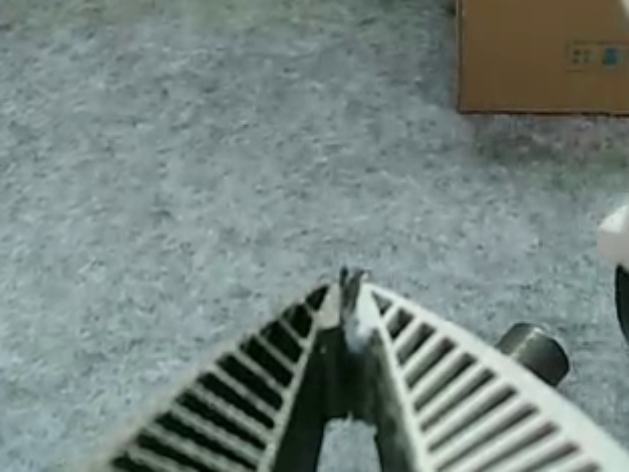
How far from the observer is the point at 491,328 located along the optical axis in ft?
0.80

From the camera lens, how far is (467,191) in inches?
10.79

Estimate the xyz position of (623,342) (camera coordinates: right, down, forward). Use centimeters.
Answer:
(8.2, 2.8, 23.7)

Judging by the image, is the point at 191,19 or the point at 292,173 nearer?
the point at 292,173

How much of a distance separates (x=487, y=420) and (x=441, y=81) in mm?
221

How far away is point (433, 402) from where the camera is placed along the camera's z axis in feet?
0.34

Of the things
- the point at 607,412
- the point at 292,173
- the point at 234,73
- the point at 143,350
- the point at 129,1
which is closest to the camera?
the point at 607,412

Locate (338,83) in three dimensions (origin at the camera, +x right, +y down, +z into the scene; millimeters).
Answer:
(8, -52, 309)

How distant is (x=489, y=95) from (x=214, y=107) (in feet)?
0.30

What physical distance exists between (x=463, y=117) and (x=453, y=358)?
19.5cm

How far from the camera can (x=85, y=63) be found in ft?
1.07

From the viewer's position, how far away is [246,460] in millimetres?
96

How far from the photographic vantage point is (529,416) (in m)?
0.10

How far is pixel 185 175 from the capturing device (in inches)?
11.39

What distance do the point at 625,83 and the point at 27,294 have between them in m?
0.19

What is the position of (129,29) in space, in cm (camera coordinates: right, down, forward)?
(-6.8, -7.6, 33.7)

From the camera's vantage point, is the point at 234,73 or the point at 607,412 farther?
the point at 234,73

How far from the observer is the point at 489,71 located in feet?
0.91

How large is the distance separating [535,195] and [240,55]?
0.392 feet

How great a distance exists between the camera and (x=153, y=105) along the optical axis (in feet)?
1.02

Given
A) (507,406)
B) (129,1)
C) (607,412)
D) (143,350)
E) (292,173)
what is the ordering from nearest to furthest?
1. (507,406)
2. (607,412)
3. (143,350)
4. (292,173)
5. (129,1)

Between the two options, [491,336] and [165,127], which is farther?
[165,127]

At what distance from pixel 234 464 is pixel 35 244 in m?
0.20
